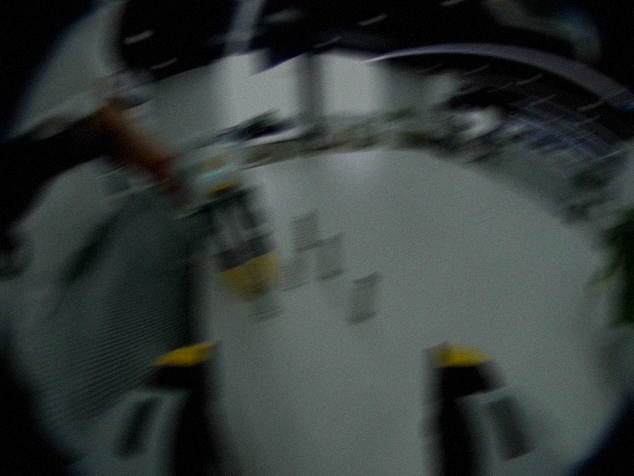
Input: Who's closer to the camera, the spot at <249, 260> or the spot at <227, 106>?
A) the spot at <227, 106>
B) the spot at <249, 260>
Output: B
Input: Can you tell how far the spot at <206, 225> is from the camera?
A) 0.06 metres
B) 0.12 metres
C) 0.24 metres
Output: C
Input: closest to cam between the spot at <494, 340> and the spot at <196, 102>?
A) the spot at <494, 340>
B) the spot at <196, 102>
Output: A
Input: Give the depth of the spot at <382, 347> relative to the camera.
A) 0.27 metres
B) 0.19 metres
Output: B
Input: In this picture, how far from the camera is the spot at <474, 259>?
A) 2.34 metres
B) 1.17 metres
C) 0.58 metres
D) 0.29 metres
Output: D
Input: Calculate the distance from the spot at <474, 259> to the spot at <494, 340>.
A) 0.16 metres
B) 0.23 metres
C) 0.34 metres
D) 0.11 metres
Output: A
